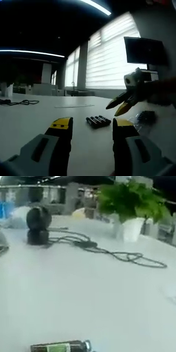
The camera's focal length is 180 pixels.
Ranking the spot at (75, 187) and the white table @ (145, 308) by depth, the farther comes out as the spot at (75, 187).
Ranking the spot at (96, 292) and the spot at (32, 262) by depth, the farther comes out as the spot at (32, 262).
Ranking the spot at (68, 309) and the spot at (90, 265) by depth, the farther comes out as the spot at (90, 265).
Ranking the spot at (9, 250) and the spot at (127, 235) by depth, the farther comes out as the spot at (127, 235).
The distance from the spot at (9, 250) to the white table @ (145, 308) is 45.1 cm.
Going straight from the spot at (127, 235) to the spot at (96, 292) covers 58.9 cm.
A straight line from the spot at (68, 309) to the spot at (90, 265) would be 21.8 cm long.
